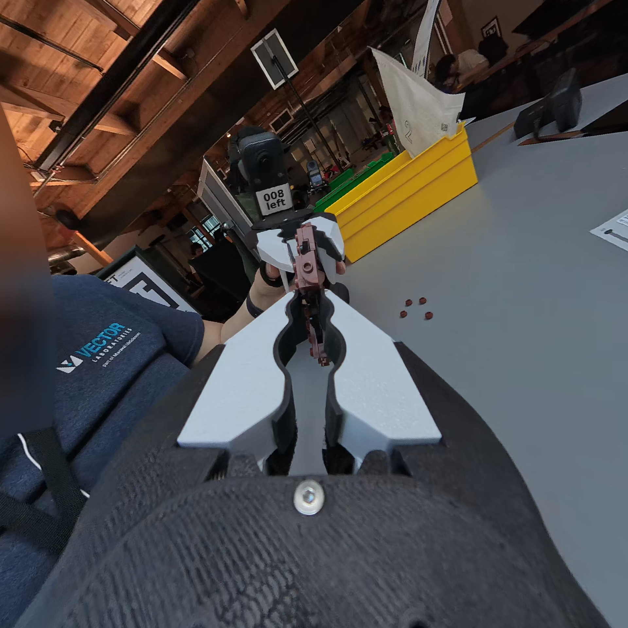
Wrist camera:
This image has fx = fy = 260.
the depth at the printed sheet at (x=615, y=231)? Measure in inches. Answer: roughly 8 in
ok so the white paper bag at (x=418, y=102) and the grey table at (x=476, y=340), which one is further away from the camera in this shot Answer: the white paper bag
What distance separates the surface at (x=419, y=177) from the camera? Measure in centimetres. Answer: roughly 46 cm
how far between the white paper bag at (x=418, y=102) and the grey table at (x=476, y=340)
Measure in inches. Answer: roughly 18 in
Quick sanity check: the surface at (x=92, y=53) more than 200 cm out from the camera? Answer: yes
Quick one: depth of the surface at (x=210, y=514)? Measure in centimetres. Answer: roughly 5 cm
